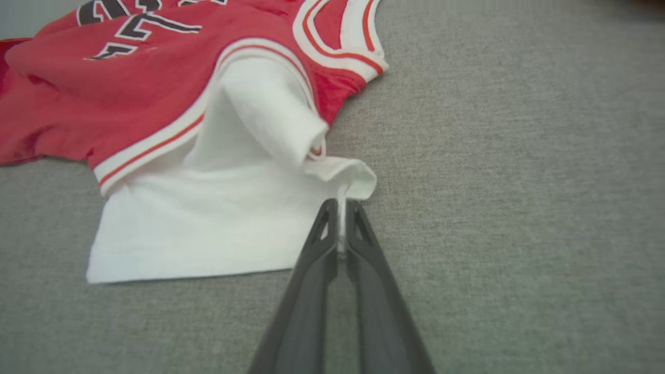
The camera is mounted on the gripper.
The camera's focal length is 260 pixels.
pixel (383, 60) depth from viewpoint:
13.8 cm
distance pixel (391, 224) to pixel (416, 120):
5.5 cm
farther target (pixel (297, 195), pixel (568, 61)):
pixel (568, 61)
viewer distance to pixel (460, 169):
10.8 cm
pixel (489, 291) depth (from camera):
8.6 cm
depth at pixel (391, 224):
10.2 cm
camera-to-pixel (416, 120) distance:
12.4 cm
